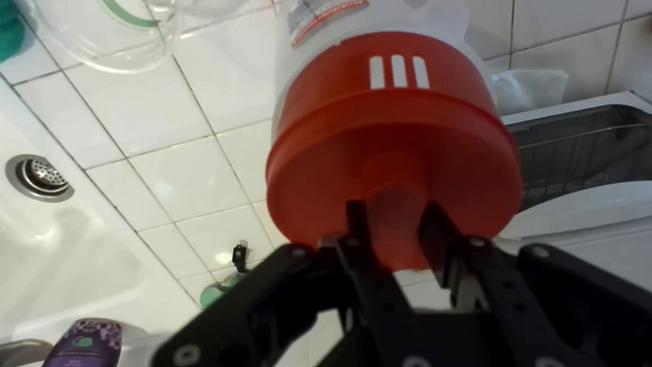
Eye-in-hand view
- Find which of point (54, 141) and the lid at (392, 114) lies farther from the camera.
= point (54, 141)
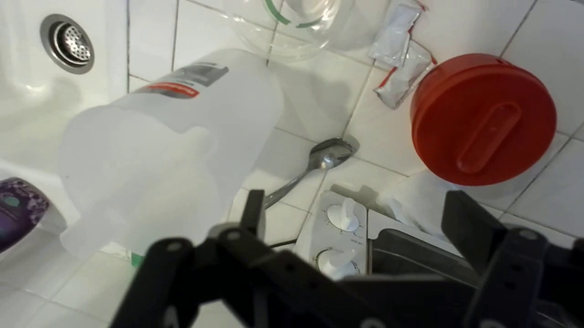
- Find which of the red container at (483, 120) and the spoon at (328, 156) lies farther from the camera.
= spoon
